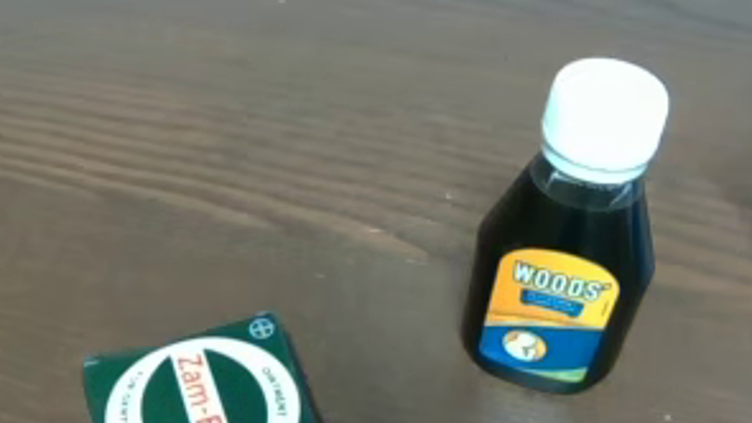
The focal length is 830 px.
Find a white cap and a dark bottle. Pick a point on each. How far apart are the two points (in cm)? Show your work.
White cap: at (610, 95), depth ≈ 21.5 cm
Dark bottle: at (564, 238), depth ≈ 23.6 cm
Offset across the image ≈ 3.8 cm
Depth offset = 23.6 - 21.5 = 2.1 cm
Straight-line distance = √(offset across the image² + depth offset²) = √(3.8² + 2.1²) = 4.3 cm
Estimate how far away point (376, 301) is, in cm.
30.9
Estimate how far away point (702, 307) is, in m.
0.310
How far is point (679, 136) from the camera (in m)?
0.388
